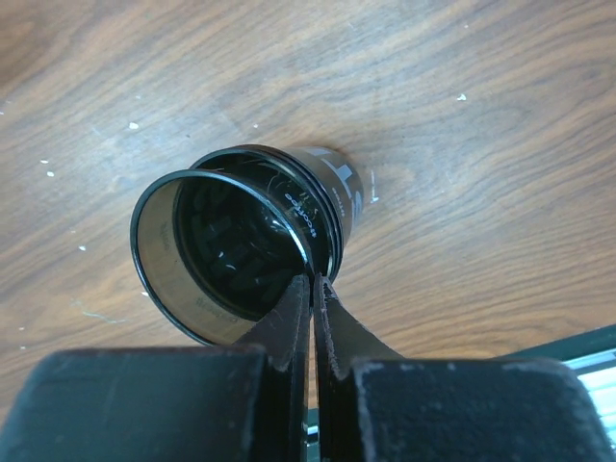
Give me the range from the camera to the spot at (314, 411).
Close to 9.2 cm.

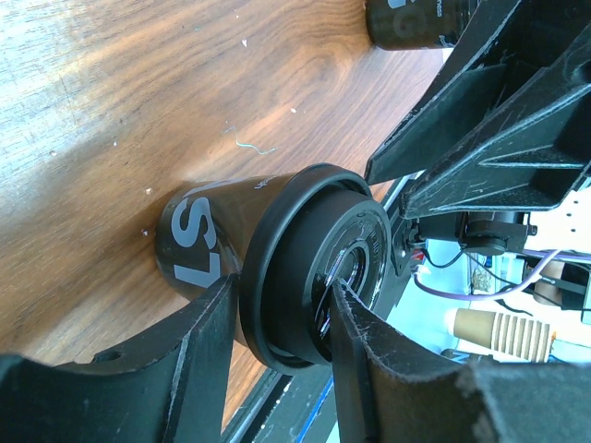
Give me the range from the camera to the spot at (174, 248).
Close to 17.5 cm.

